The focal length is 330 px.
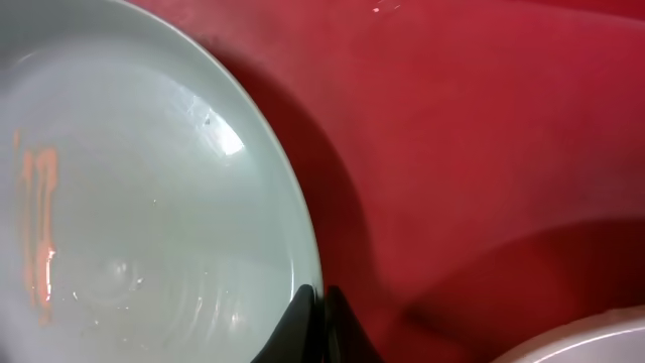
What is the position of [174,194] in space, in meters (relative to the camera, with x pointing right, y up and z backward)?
(-0.050, -0.005, -0.114)

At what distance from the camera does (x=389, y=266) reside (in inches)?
4.06

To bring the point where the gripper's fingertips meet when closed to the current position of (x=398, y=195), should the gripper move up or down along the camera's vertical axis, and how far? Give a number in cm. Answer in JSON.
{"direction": "up", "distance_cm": 3.0}

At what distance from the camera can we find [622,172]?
88mm

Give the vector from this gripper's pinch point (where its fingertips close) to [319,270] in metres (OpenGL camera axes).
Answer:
(0.000, 0.006, -0.008)

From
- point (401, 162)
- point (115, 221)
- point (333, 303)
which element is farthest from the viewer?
point (115, 221)

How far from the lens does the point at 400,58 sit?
9.7 cm

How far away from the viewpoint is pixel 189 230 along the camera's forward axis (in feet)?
0.375

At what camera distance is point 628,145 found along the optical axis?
0.087 metres

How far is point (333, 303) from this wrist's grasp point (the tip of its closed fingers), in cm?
1.7

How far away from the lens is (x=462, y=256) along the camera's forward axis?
0.323 feet

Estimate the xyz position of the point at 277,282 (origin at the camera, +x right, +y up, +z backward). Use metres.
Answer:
(-0.014, -0.034, -0.108)

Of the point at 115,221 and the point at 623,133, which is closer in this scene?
the point at 623,133

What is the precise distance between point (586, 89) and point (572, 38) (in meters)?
0.014

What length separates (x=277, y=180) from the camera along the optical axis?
0.346 feet

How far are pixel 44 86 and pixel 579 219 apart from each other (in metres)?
0.184

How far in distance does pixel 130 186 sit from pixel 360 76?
0.090 metres

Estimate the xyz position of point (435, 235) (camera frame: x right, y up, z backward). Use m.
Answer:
(0.035, -0.017, -0.099)

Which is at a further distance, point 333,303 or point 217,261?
point 217,261

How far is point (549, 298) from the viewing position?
9.4cm

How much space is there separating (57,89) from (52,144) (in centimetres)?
2.1

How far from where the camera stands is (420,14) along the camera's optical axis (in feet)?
0.312

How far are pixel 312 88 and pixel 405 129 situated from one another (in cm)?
3.2

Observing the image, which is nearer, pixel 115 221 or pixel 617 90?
pixel 617 90

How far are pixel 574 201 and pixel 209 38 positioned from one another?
123mm

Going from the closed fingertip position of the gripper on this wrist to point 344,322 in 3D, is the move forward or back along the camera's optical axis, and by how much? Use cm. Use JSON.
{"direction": "back", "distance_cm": 2.6}

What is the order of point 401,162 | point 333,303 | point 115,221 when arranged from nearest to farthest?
point 333,303
point 401,162
point 115,221
